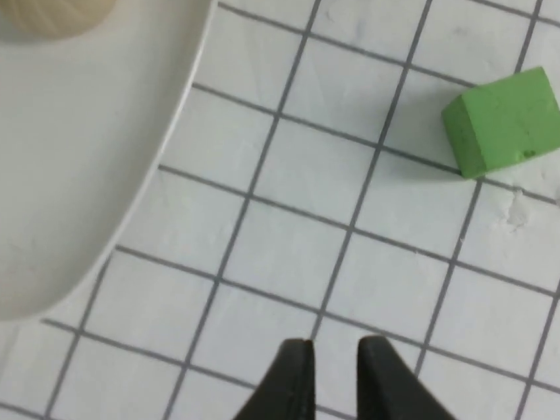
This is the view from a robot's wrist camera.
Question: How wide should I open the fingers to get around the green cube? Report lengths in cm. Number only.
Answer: 4.6

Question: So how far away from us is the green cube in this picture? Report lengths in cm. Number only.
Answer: 23.8

